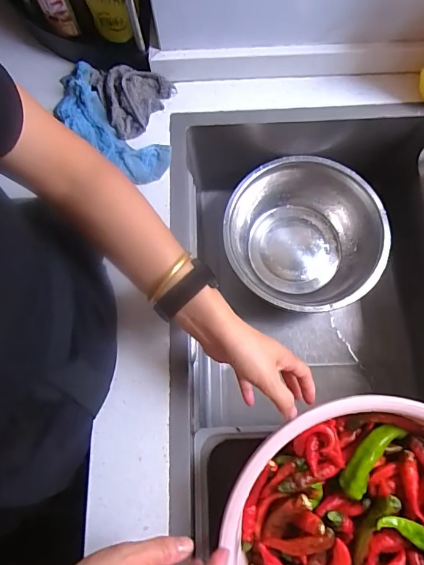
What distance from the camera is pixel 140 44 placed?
54.3cm

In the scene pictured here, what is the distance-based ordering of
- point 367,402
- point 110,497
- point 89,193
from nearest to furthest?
1. point 89,193
2. point 367,402
3. point 110,497

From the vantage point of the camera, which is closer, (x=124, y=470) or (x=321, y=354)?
(x=124, y=470)

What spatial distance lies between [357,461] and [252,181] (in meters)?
0.423

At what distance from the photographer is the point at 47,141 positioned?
1.116 feet

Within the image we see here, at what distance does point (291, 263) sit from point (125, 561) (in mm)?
512

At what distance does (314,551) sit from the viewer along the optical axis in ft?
1.470

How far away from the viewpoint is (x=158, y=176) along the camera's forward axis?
1.835 feet

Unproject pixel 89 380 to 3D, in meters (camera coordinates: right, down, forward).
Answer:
(-0.123, 0.096, 0.419)

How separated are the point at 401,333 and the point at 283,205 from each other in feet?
0.974

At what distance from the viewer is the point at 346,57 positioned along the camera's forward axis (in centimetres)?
55.0

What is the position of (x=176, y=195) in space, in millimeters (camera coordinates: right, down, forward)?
(-53, -129, 593)

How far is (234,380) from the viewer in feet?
2.272

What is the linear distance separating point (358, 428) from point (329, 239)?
0.363m

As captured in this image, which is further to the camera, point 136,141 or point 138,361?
point 136,141

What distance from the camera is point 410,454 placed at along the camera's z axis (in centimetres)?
45.8

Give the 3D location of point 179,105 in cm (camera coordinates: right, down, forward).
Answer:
(-4.8, -26.1, 58.0)

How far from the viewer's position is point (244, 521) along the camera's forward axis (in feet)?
1.566

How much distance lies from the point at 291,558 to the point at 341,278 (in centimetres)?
40.5

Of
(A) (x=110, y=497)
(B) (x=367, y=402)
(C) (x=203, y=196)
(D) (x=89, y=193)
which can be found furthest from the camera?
(C) (x=203, y=196)

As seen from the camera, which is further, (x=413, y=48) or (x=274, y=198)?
(x=274, y=198)

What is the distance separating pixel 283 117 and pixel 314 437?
42.2 cm

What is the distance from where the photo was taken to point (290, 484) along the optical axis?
46.2 cm
